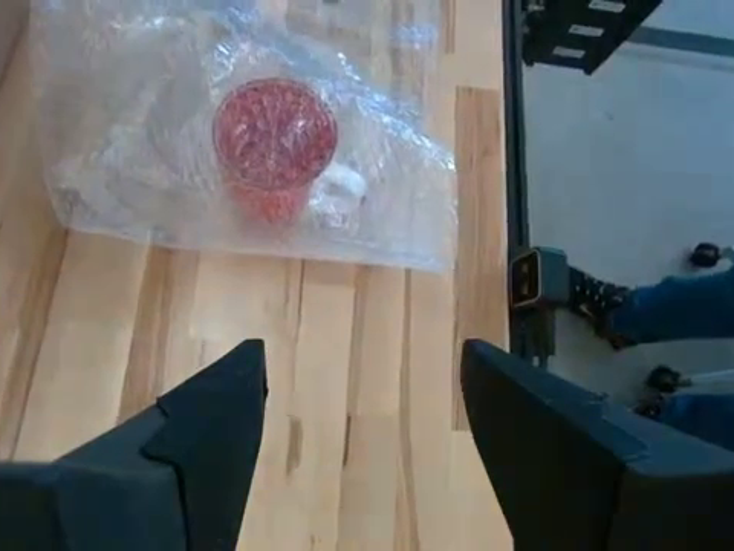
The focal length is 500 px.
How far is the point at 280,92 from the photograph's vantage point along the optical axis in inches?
13.86

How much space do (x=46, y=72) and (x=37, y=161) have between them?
91 mm

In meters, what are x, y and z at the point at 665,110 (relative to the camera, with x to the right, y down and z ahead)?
(0.904, -0.500, 1.583)

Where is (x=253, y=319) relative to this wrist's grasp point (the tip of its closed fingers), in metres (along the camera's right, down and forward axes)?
(-0.096, 0.016, 0.296)

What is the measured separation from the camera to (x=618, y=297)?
125.9 centimetres

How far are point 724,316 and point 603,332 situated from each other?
1.079 feet

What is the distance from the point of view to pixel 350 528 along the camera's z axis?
377mm

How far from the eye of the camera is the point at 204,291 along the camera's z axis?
1.327ft

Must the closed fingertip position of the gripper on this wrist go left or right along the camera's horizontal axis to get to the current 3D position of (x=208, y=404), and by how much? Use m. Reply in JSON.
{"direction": "left", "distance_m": 0.024}

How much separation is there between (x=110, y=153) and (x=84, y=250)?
3.60 inches

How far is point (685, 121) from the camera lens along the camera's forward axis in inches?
62.38

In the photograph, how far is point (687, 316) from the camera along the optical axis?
1.07 m

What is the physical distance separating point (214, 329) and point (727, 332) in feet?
3.38

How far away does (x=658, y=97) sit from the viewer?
62.76 inches

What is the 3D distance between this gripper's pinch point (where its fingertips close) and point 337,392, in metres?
0.30

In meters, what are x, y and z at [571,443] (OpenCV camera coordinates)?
(0.028, 0.023, 0.070)

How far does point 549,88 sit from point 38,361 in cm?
155.1

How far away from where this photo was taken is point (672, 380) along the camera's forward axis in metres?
1.29

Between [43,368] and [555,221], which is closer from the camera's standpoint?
[43,368]

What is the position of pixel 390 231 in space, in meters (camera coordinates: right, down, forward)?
(0.020, -0.039, 0.449)

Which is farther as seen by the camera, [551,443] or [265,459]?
[265,459]

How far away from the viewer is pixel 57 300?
38.1 centimetres

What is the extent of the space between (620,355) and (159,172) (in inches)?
49.77

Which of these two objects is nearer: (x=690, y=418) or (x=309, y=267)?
(x=309, y=267)

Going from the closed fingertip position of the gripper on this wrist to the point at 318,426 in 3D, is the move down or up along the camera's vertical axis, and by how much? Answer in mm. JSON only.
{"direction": "down", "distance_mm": 100}

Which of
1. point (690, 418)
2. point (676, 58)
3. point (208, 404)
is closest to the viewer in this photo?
point (208, 404)

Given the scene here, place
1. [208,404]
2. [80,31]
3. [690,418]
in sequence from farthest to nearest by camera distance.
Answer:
1. [690,418]
2. [80,31]
3. [208,404]
